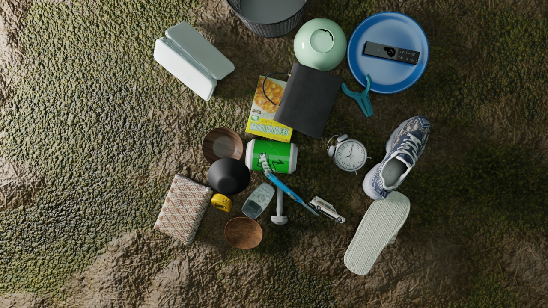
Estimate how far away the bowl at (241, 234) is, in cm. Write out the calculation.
Opposite edges: (224, 232), (262, 232)
Actual size parallel to the image plane ≈ 11.3 cm
Size in the image = 262 - 224 = 38 px
Focal length ≈ 390 px
Depth = focal length × actual size / size in the image = 390 × 11.3 / 38 = 116.0 cm
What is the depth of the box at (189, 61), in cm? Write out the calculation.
Opposite edges: (157, 39), (215, 88)
Actual size parallel to the image plane ≈ 21.8 cm
Size in the image = √((215 - 157)² + (88 - 39)²) = 76 px
Depth = focal length × actual size / size in the image = 390 × 21.8 / 76 = 111.9 cm
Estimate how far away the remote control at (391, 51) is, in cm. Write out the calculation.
Opposite edges: (363, 47), (418, 58)
Actual size parallel to the image plane ≈ 15.3 cm
Size in the image = √((418 - 363)² + (58 - 47)²) = 56 px
Depth = focal length × actual size / size in the image = 390 × 15.3 / 56 = 106.6 cm
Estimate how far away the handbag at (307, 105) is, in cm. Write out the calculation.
Opposite edges: (318, 70), (295, 130)
Actual size parallel to the image plane ≈ 17.5 cm
Size in the image = √((318 - 295)² + (130 - 70)²) = 64 px
Depth = focal length × actual size / size in the image = 390 × 17.5 / 64 = 106.6 cm
